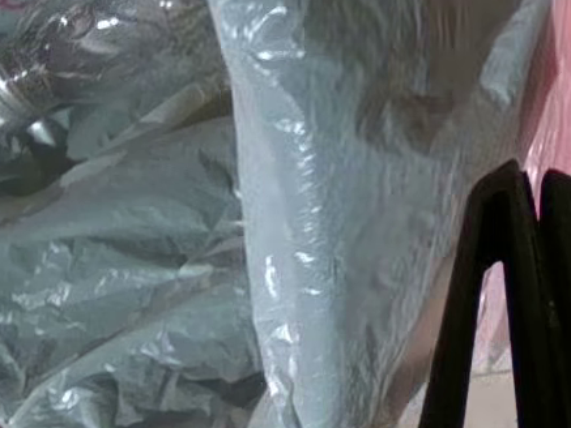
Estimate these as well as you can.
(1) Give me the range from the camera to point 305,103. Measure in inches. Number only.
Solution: 5.3
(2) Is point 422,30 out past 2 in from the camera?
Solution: Yes.
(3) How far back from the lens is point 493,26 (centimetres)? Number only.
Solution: 16.3
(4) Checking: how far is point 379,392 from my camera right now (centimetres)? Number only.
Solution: 17.3
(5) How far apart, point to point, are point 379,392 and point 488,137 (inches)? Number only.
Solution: 2.2
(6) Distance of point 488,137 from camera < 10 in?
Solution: Yes.
